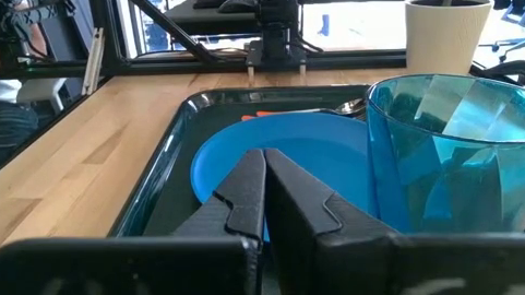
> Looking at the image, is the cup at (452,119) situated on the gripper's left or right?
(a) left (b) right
b
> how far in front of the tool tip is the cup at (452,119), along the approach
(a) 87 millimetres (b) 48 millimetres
a
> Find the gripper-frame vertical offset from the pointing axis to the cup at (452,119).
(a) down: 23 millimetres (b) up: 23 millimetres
a
